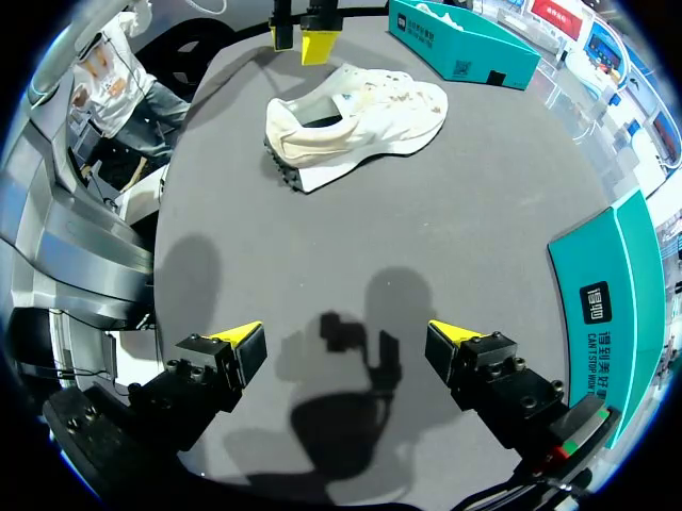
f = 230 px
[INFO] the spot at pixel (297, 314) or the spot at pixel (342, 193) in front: The spot at pixel (297, 314)
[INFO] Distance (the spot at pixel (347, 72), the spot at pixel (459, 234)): 0.251 m
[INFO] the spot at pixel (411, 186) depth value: 0.286 m
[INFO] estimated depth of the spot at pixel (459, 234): 0.261 m
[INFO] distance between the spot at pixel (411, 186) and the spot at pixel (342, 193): 0.093 m
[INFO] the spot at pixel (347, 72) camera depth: 0.224 m
